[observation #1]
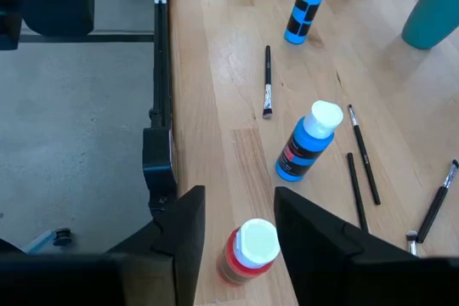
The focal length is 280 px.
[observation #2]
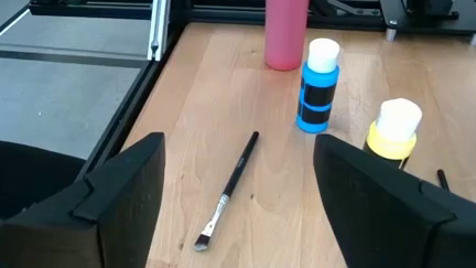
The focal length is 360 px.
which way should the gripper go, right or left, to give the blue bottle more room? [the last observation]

Left

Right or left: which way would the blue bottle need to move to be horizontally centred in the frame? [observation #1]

Left

